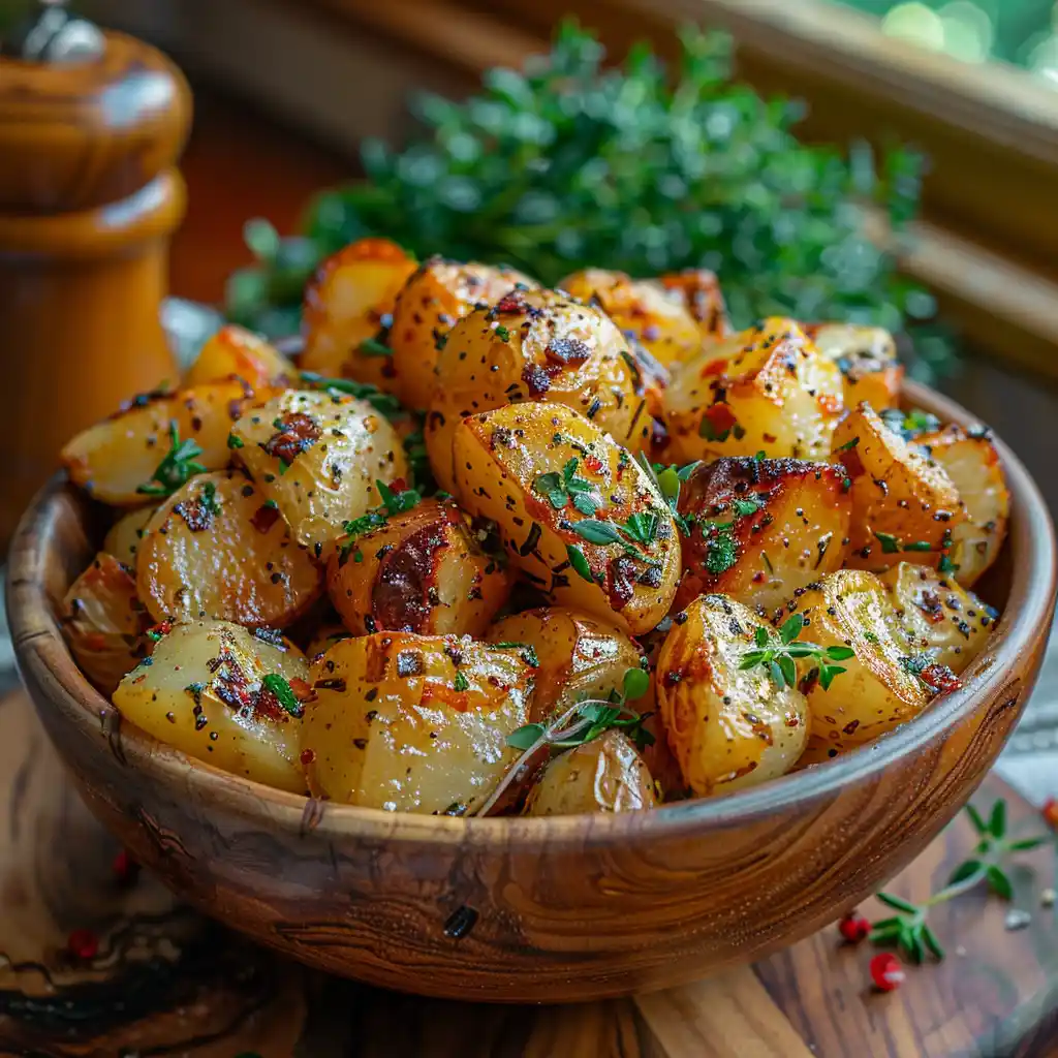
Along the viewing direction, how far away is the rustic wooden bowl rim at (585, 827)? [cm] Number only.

42.4

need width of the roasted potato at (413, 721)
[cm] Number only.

4.0

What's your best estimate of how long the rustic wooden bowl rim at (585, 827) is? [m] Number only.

0.216

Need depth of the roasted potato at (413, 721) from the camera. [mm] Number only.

442

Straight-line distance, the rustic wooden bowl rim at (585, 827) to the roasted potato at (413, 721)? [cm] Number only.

4.6

